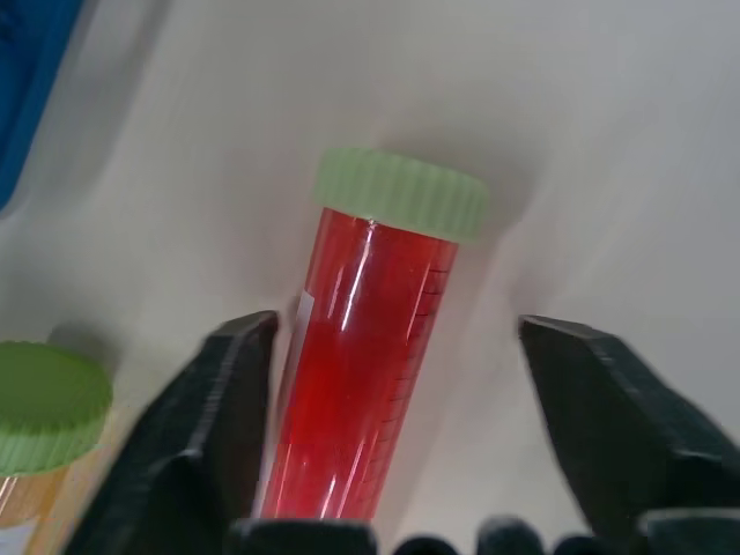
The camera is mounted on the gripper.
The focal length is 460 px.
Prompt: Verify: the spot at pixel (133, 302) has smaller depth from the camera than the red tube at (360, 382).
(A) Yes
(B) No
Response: B

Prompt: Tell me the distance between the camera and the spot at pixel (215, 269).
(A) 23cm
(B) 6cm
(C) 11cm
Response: C

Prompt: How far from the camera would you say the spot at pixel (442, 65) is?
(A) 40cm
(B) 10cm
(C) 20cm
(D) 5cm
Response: B

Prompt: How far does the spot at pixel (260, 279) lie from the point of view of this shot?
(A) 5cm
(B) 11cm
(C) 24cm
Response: B

